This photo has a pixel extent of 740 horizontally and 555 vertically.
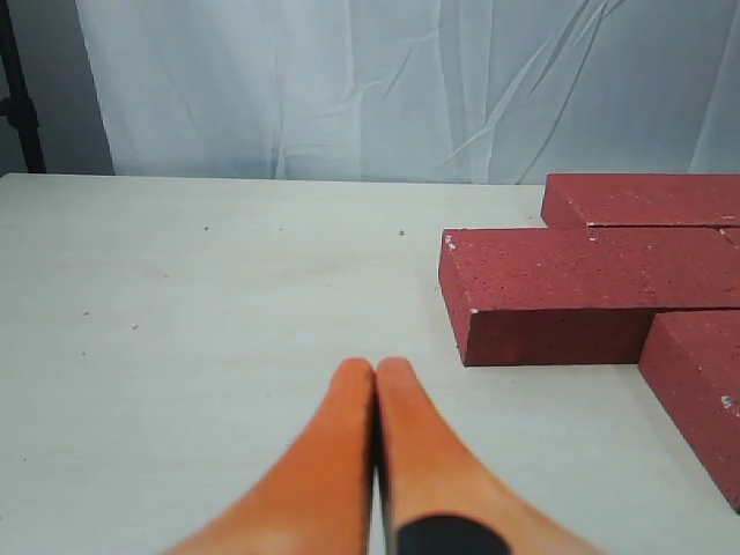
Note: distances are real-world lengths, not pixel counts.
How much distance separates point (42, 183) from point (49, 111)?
4.18 inches

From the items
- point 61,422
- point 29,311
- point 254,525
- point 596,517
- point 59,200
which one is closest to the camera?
point 254,525

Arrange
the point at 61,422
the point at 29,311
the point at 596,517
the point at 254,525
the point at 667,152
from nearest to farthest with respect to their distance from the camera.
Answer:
the point at 254,525 → the point at 596,517 → the point at 61,422 → the point at 29,311 → the point at 667,152

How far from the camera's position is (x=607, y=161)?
72.3 centimetres

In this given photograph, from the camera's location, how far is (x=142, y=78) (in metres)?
0.675

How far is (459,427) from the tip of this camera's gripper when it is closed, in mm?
256

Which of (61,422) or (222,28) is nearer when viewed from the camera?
(61,422)

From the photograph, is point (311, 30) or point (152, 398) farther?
point (311, 30)

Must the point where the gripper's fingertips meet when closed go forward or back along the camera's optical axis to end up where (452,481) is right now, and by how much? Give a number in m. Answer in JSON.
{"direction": "back", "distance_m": 0.047}

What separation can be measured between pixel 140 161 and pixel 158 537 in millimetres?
541

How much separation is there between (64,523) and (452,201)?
1.579ft

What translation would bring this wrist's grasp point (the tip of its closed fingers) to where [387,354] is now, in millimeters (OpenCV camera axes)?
(13, 43, 297)

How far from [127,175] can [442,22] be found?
43.4 cm

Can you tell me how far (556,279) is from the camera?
418 millimetres

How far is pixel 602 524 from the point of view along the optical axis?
0.303m

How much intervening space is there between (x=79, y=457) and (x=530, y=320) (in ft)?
0.959

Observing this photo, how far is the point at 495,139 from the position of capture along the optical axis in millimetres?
709

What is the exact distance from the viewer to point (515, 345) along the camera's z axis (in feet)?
1.313

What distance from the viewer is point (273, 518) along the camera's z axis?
6.5 centimetres

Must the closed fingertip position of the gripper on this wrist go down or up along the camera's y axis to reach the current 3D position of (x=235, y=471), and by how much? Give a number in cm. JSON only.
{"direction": "down", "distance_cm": 9.3}

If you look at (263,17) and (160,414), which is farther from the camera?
(263,17)

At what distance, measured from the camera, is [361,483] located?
7.3 centimetres

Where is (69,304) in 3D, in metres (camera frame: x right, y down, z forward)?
(-0.239, 0.043, 0.460)

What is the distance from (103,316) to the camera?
1.473 feet

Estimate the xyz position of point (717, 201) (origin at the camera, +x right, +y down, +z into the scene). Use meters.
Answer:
(0.332, -0.047, 0.548)

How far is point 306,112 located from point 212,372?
391 mm

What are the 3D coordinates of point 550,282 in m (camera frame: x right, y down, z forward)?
(0.133, 0.023, 0.415)
